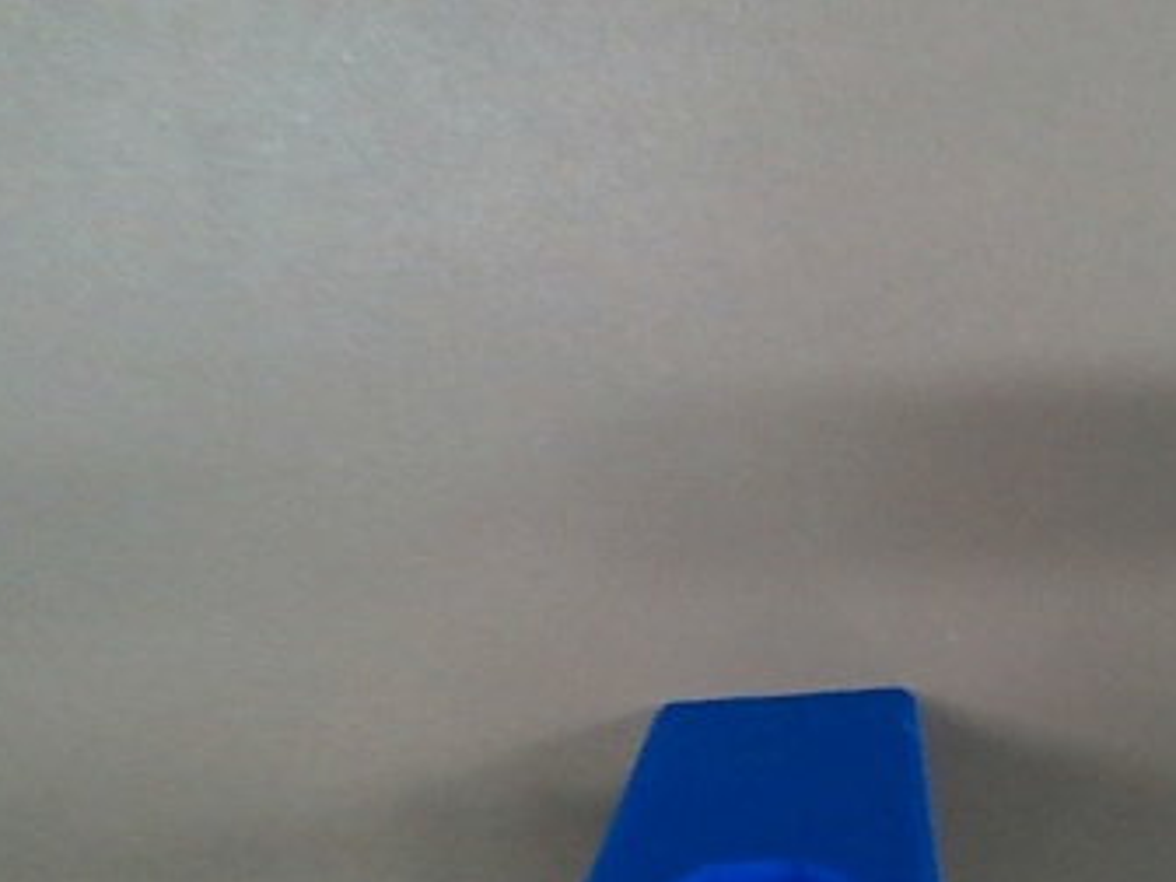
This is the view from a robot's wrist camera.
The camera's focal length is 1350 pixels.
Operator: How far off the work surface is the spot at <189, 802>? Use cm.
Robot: Roughly 0.0 cm
